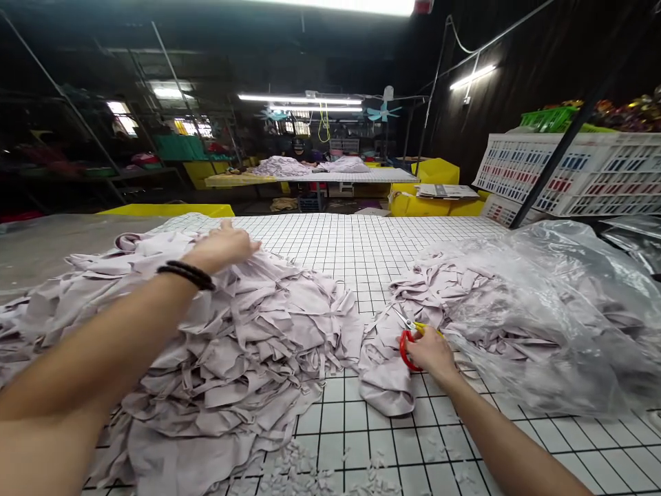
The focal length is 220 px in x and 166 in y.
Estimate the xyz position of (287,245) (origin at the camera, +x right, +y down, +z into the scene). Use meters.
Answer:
(-0.177, -0.013, 0.975)

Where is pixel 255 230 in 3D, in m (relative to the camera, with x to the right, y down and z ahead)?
(-0.363, -0.119, 1.142)

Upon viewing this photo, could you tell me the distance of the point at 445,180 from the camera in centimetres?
208.6

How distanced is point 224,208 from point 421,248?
1380mm

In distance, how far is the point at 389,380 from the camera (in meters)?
0.381

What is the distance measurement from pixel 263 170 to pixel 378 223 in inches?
86.31

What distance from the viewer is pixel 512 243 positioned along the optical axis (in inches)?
24.63

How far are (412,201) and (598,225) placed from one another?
1.151 m

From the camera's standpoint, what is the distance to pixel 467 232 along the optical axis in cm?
101.4

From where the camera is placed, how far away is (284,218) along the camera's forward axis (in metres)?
1.282

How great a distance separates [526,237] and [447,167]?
197.3 centimetres

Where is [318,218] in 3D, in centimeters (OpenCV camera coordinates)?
(-6.0, -22.6, 127.0)

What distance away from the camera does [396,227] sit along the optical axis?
1.108 meters

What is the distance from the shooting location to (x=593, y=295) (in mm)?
381

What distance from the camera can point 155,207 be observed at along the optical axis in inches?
60.67

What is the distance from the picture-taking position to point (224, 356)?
0.376 meters

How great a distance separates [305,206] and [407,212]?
1716mm
